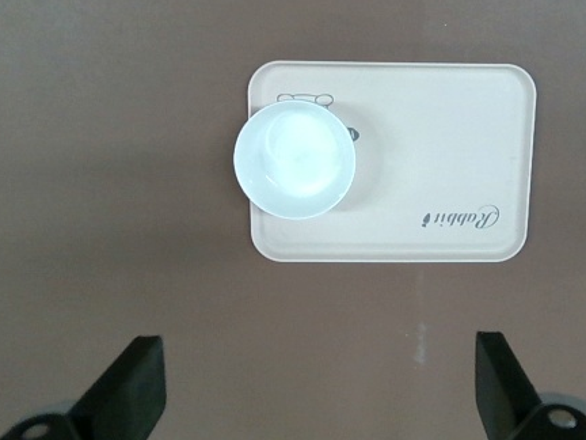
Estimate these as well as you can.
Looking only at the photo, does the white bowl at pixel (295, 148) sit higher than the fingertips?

Yes.

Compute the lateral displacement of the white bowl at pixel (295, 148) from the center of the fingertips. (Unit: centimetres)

5.3 centimetres to the left, roughly.

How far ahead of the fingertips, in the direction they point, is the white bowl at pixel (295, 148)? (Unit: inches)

Estimated 15.3 inches.

